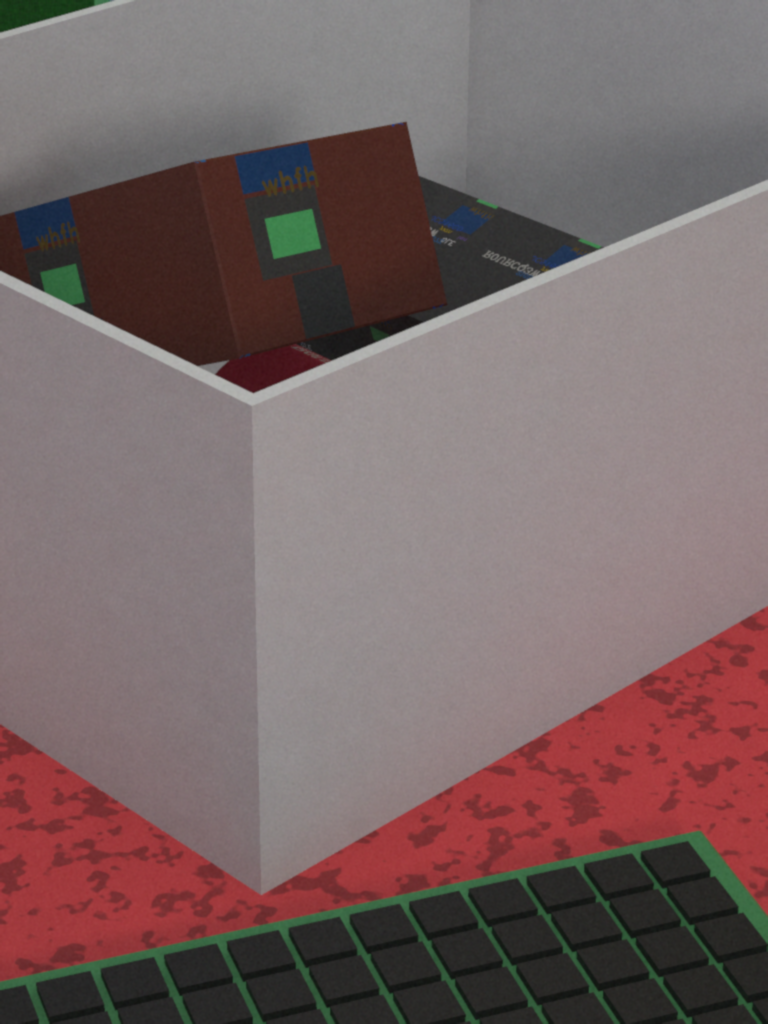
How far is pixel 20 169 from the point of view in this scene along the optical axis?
3.438 feet

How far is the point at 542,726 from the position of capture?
0.91 m

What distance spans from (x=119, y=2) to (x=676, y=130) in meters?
0.24

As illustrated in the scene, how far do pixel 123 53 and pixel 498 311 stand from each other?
310mm

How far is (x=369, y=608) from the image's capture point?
0.82m

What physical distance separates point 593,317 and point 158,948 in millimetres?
239

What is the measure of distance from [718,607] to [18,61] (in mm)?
338

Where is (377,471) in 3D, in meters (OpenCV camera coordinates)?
(-0.002, -0.012, 0.800)

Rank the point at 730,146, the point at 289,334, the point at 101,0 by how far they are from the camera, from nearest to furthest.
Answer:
the point at 289,334, the point at 730,146, the point at 101,0

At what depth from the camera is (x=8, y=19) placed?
333.9 cm

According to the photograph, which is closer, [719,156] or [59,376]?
[59,376]

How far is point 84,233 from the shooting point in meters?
0.92

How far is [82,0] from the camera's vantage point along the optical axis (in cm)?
332.8

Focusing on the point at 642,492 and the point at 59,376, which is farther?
the point at 642,492

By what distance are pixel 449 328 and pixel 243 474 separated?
82 millimetres

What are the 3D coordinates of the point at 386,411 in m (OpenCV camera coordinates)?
(0.001, -0.030, 0.793)

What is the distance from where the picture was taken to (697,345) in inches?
35.26

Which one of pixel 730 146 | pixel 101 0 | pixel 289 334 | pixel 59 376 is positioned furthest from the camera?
pixel 101 0

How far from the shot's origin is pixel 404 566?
0.83m

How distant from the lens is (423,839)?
860 millimetres

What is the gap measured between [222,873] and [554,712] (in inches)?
5.39

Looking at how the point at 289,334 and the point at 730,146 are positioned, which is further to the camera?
the point at 730,146

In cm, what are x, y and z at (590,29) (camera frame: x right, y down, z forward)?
(8.8, -20.7, 115.1)
